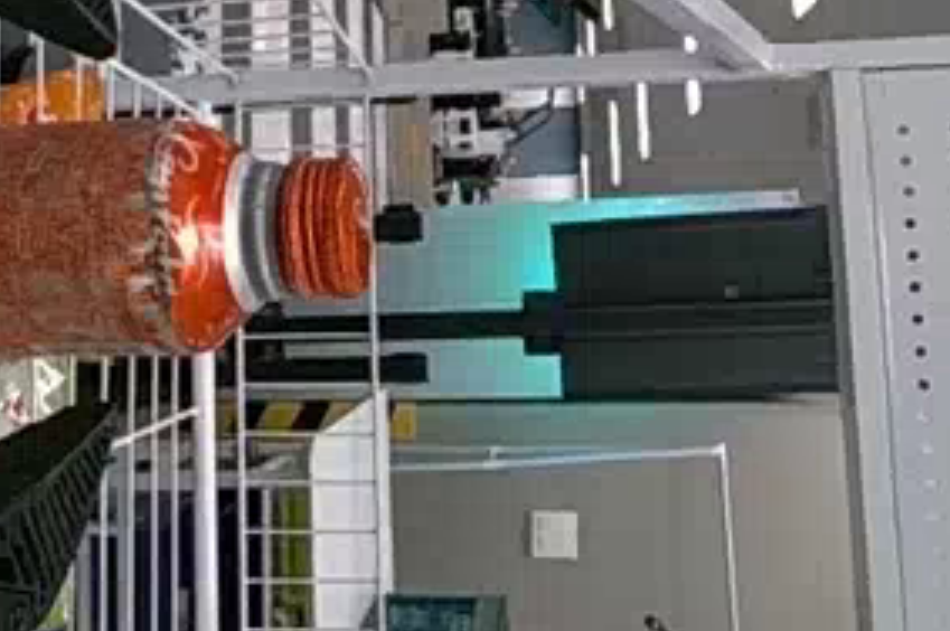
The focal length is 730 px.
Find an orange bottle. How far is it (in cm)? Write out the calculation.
Location: (85, 239)
Endpoints: (101, 126), (106, 351)
Span in pixels = √((106 − 101)² + (351 − 126)²) = 225 px
Actual span ≈ 5.7 cm
Distance from the camera = focal length × actual span ÷ span in pixels = 730 × 5.7 ÷ 225 = 18.5 cm
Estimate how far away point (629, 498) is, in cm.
188.6
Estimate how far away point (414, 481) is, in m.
1.991
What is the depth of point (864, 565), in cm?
35.4
